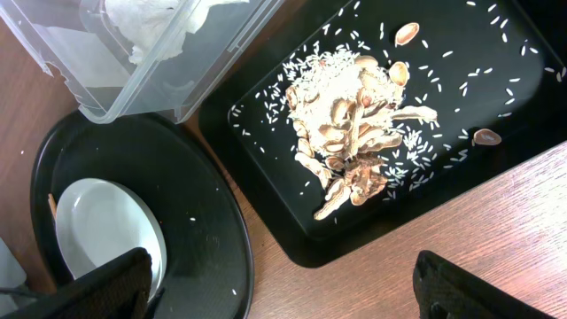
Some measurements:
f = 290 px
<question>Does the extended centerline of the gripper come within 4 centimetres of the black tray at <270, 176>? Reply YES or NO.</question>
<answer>NO</answer>
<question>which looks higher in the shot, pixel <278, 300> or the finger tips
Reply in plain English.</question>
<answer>The finger tips are higher in the shot.</answer>
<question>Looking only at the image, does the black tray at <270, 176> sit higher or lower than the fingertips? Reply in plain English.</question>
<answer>In the image, the black tray at <270, 176> appears higher than the fingertips.</answer>
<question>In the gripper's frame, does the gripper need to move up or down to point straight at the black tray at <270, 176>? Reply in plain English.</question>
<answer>It's down.</answer>
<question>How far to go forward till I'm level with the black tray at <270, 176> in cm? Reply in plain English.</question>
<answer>19 centimetres or so.</answer>
